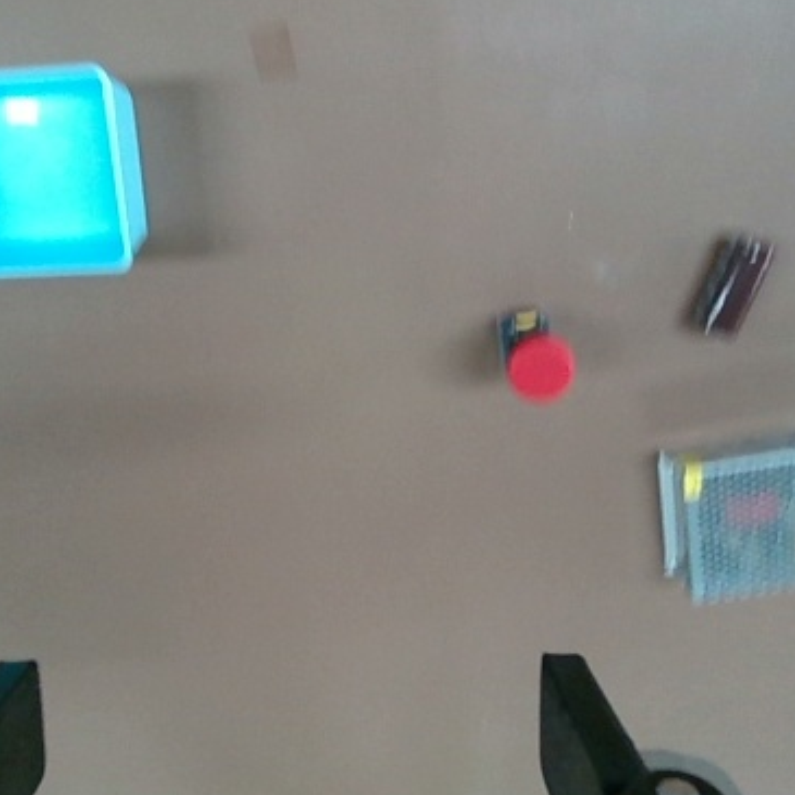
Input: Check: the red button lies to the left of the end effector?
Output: no
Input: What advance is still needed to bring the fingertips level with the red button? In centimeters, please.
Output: 33.0 cm
